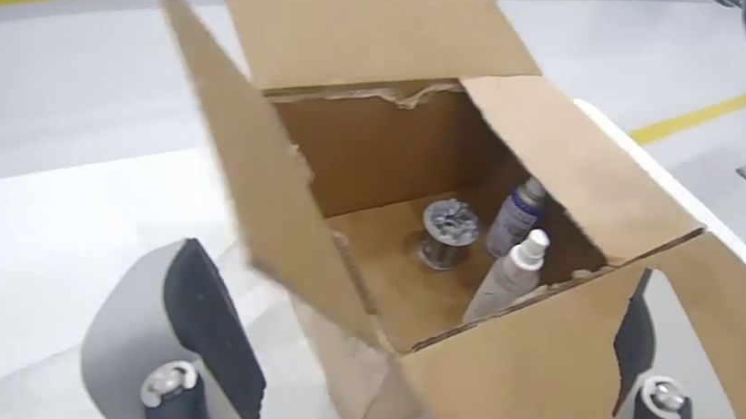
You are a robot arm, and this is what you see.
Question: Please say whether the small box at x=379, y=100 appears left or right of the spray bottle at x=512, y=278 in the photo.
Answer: Left.

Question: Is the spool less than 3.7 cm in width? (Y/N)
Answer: N.

